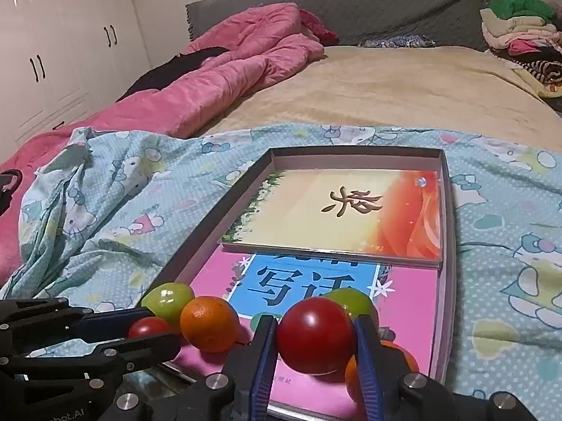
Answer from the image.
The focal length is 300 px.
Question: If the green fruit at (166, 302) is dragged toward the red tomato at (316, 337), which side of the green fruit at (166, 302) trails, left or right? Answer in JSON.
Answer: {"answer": "left"}

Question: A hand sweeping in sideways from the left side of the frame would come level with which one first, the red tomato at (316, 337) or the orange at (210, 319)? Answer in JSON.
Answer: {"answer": "the orange"}

